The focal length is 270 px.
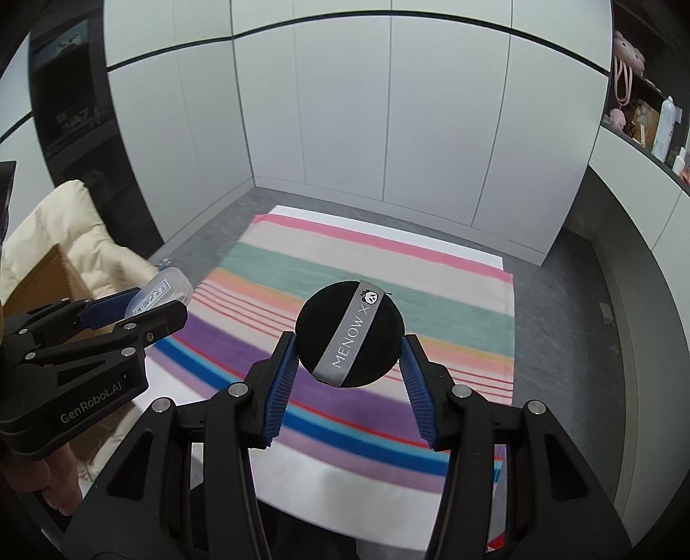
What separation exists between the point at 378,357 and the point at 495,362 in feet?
1.082

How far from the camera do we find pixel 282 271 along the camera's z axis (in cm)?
48.0

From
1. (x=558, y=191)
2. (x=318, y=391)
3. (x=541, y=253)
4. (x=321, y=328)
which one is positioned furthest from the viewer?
(x=541, y=253)

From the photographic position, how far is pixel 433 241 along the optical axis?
0.534 m

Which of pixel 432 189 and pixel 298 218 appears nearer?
pixel 298 218

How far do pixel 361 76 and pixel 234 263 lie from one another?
97.6 cm

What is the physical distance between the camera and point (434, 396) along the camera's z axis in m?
0.072

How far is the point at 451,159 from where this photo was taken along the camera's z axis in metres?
1.020

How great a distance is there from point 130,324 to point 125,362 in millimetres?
39

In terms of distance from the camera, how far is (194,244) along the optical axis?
127.0 cm

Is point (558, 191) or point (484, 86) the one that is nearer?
point (484, 86)

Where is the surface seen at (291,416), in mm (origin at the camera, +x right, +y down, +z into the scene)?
(-70, 186, 300)

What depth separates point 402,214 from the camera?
134.0 cm

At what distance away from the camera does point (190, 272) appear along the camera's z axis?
3.697ft

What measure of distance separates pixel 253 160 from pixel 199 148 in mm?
417

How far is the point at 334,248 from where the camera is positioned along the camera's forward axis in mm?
522

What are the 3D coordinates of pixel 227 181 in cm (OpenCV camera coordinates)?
(-72.1, -55.0, 143.8)

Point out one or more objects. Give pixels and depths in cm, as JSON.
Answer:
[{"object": "round black powder puff", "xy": [352, 334], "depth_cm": 11.6}, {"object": "case", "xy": [162, 291], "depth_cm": 14.8}, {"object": "cloth", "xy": [328, 263], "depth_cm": 49.4}]
